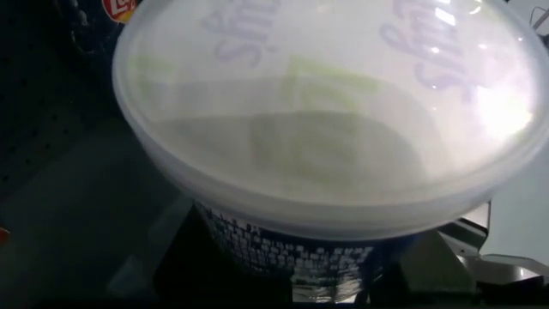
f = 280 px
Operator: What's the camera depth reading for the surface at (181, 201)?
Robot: 12.1 inches
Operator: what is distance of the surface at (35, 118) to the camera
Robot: 11.6 inches
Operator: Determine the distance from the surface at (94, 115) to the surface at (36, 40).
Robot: 4.1 inches
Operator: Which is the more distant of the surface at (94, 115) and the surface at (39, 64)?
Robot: the surface at (94, 115)
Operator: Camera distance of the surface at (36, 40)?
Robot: 10.6 inches
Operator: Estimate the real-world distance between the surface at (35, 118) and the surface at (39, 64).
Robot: 2.2 inches
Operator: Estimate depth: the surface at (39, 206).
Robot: 11.7 inches
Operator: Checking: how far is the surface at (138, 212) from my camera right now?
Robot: 11.8 inches
